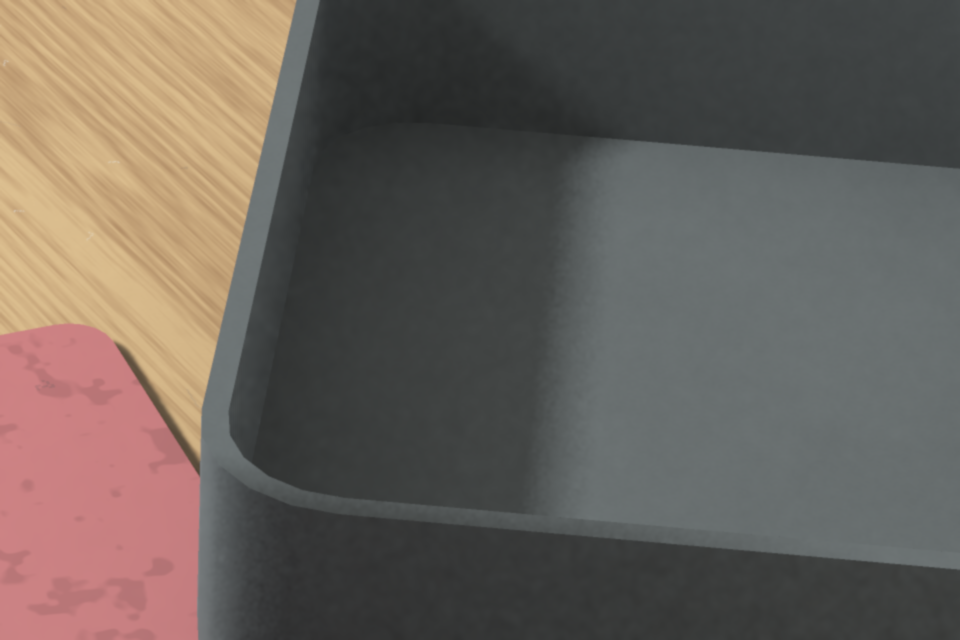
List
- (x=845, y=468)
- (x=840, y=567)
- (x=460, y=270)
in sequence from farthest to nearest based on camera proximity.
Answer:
(x=460, y=270), (x=845, y=468), (x=840, y=567)

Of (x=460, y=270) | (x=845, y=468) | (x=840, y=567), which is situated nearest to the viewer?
(x=840, y=567)

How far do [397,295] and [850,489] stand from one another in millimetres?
100

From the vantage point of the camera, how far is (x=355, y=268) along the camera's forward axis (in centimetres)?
76.3

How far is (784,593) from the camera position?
633 mm

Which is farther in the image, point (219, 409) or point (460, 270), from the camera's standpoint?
point (460, 270)

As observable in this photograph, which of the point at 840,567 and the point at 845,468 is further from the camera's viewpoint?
the point at 845,468

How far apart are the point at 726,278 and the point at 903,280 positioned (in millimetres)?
35

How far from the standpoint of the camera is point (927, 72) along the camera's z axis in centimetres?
79.5

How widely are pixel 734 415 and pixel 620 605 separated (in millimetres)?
99

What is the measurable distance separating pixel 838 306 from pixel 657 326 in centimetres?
3.7

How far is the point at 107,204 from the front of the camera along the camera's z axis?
2.584 ft

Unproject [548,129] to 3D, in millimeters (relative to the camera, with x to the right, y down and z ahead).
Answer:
(14, -39, 808)

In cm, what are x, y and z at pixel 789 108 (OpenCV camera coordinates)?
(6.2, -4.3, 80.2)

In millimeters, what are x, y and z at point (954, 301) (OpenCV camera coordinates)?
(91, -4, 765)

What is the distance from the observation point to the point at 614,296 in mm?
760

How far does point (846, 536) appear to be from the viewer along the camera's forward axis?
0.699 metres

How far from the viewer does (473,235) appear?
77.5 cm

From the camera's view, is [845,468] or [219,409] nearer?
[219,409]

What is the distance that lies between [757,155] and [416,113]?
7.0 cm

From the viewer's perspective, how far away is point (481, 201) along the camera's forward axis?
78.6 centimetres

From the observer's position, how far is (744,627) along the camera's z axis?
2.092 feet
